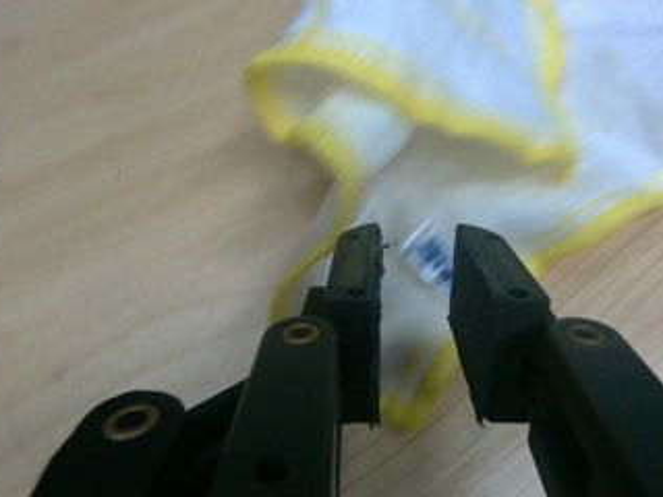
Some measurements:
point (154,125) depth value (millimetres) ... 180
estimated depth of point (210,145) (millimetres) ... 173
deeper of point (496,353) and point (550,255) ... point (550,255)
